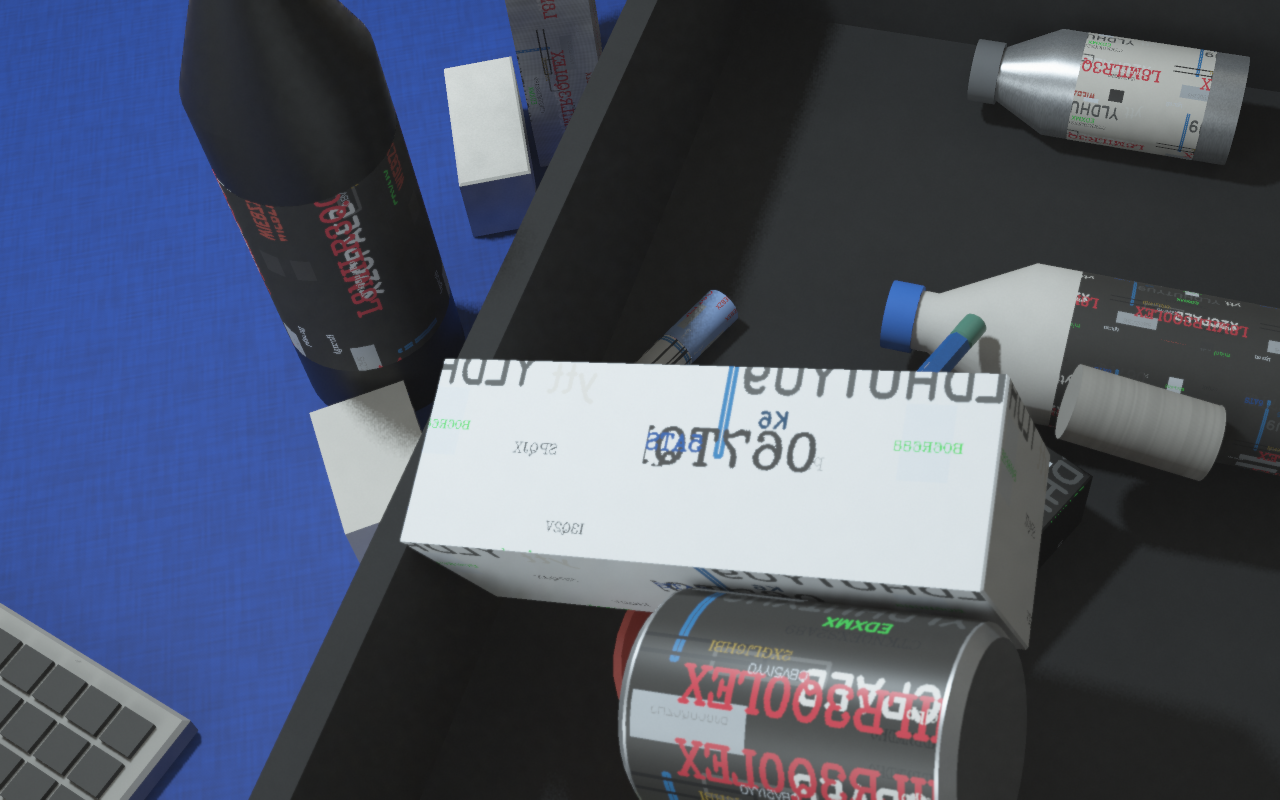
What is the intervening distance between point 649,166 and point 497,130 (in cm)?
8.4

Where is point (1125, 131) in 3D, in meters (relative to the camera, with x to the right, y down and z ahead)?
(0.229, -0.127, 0.760)

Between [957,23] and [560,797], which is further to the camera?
[957,23]

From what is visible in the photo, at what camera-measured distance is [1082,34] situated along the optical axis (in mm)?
768

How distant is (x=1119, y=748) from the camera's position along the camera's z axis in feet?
2.033

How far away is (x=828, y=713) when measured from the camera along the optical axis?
0.465 meters

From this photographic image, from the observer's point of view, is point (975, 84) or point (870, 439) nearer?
point (870, 439)

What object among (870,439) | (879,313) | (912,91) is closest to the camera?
(870,439)

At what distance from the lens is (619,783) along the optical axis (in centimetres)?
63.1

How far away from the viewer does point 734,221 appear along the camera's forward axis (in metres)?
0.787

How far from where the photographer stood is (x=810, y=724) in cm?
46.7

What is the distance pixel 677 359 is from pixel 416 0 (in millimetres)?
308

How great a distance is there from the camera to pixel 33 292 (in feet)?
2.652

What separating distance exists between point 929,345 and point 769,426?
0.195 m

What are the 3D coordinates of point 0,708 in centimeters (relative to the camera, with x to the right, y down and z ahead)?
(-26.2, 12.6, 66.0)

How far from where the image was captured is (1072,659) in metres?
0.642

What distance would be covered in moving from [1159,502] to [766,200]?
240 mm

